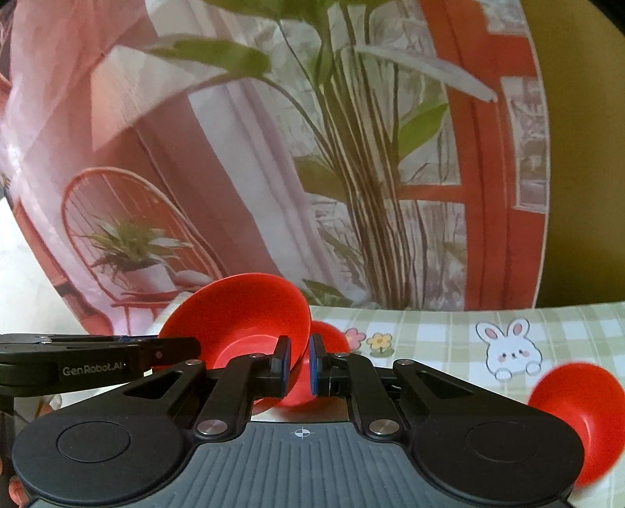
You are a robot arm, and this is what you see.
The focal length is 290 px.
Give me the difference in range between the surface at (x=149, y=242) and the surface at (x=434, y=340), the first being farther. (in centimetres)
19.7 centimeters
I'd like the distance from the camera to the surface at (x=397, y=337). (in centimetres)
34.3 centimeters
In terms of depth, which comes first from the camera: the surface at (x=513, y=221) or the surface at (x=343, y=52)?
the surface at (x=343, y=52)
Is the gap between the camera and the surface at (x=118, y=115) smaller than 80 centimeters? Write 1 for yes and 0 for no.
1
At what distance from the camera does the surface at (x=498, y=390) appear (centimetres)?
23.1 centimeters
